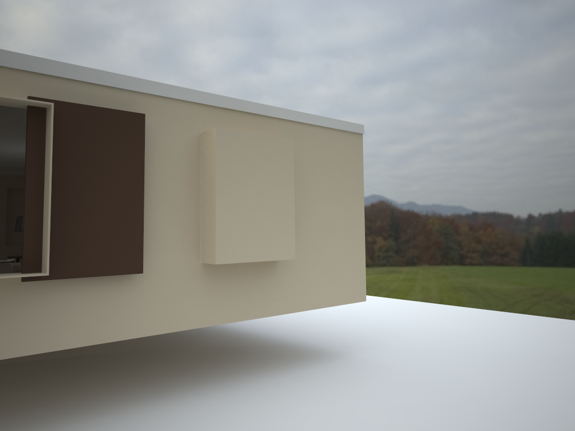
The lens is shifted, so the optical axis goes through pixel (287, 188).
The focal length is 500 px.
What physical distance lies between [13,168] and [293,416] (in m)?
9.64

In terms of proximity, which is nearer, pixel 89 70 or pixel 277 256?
pixel 89 70

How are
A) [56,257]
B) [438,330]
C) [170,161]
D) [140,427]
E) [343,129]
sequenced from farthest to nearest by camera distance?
[438,330], [343,129], [170,161], [140,427], [56,257]

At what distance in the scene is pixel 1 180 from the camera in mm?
11430

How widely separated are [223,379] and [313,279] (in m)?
1.54

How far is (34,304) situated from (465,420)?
3.81 m

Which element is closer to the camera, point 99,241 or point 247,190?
point 99,241

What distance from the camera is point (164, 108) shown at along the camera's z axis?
4.91 meters

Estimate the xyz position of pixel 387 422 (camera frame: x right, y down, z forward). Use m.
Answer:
(0.88, 2.05, 4.37)

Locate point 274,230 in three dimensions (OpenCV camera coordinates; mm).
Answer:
(-137, 449, 5382)

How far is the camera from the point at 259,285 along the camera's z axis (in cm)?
554

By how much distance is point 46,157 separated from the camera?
13.1 feet

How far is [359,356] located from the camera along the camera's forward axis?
21.7 ft

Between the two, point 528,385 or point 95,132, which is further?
point 528,385

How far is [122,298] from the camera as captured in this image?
4502mm

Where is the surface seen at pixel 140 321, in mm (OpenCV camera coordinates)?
(-1359, 1226, 4602)

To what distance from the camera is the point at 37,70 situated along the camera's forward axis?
414 cm

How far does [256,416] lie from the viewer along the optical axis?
179 inches

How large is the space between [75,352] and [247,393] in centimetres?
317

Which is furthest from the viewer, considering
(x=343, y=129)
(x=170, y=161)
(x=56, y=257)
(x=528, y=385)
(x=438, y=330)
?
(x=438, y=330)

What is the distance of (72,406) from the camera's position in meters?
4.85

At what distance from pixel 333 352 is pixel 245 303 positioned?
2.07m

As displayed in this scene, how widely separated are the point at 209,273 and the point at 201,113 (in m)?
1.66
